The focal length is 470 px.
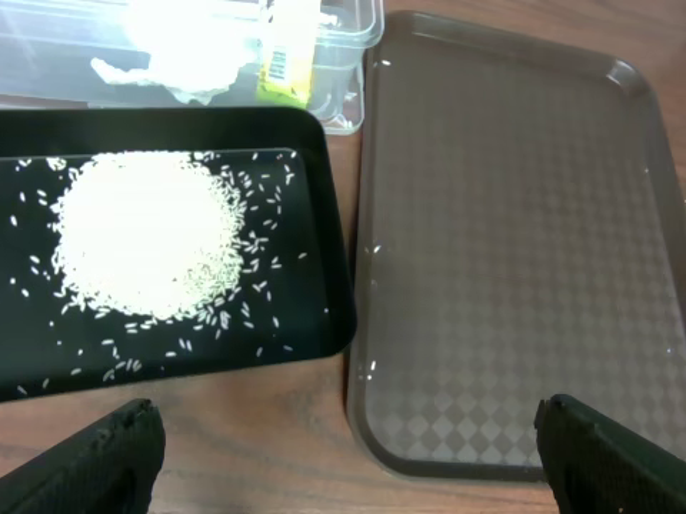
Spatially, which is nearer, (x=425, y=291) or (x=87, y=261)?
(x=87, y=261)

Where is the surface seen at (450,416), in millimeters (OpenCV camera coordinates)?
(75, 111, 321)

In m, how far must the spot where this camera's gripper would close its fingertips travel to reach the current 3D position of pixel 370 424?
0.23

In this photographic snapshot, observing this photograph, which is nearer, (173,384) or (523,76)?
(173,384)

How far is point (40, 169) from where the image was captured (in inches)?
12.99

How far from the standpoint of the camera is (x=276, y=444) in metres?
0.30

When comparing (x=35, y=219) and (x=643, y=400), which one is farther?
(x=643, y=400)

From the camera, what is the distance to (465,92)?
43.4 centimetres

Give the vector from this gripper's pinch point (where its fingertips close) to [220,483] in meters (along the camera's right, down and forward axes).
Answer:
(-0.074, 0.104, 0.187)

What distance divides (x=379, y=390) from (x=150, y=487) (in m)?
0.24

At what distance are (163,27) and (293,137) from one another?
0.12 meters

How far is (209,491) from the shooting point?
0.28 m

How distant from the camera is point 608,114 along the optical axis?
46.1 centimetres

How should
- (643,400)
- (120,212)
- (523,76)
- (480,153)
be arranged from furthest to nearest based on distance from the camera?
(523,76), (480,153), (643,400), (120,212)

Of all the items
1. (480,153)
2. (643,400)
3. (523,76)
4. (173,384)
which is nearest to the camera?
(173,384)

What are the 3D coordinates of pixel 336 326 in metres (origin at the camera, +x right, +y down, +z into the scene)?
(-0.005, 0.048, 0.322)

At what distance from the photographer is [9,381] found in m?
0.28

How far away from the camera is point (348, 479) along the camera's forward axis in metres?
0.30

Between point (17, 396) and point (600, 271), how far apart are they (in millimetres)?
434

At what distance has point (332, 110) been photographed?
37.4cm

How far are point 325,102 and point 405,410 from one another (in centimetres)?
23.8

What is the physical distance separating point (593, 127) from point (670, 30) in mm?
212

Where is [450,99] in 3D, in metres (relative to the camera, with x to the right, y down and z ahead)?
(0.099, -0.146, 0.427)

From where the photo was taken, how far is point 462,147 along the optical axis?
0.41 meters

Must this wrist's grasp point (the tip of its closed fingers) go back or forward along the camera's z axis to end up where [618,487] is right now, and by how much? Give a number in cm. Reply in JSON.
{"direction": "back", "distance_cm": 2.4}

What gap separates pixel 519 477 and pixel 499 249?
170 mm

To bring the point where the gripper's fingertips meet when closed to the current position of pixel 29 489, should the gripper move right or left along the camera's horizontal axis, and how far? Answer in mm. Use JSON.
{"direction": "left", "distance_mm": 40}
